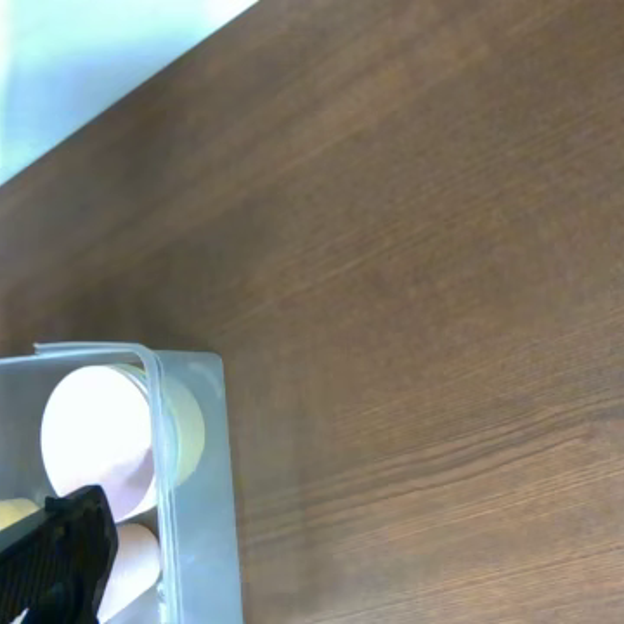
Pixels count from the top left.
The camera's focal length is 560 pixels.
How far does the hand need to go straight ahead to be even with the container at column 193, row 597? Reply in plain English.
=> The container: 21.1 cm.
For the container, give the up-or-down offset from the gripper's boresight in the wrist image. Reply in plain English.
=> Just 28.9 cm down.
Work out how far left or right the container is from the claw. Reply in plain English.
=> For the container: 14.0 cm left.
